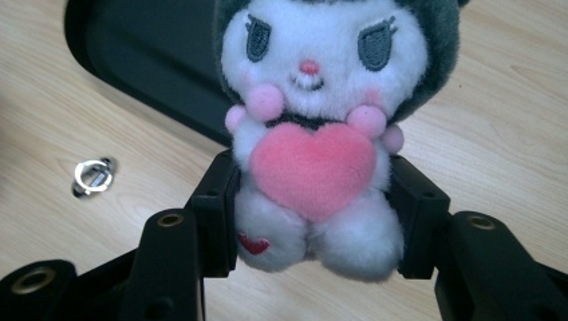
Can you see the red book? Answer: no
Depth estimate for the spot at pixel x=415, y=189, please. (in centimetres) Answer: 7.7 cm
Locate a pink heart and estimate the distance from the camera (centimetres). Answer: x=311, y=163, 7.0 cm
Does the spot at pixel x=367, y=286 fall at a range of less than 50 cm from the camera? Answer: yes
